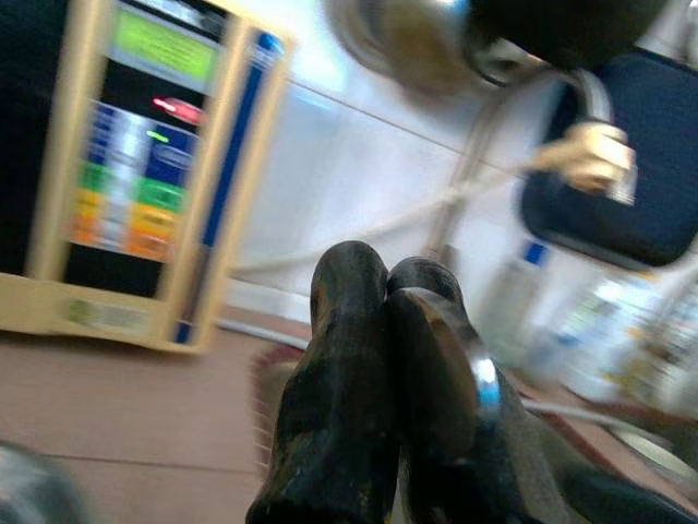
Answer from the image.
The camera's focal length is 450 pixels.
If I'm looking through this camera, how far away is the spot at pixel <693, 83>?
56.6 cm from the camera.
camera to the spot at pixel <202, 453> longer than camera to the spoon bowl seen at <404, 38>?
no
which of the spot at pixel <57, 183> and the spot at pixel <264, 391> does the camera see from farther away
The farther one is the spot at pixel <264, 391>.
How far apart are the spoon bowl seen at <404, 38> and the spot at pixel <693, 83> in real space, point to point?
About 42.6 cm apart.
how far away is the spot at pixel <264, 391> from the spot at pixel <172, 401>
That's roughly 9.2 cm.
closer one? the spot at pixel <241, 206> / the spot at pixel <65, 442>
The spot at pixel <65, 442> is nearer the lens.
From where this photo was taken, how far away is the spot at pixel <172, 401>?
Roughly 34.1 cm.
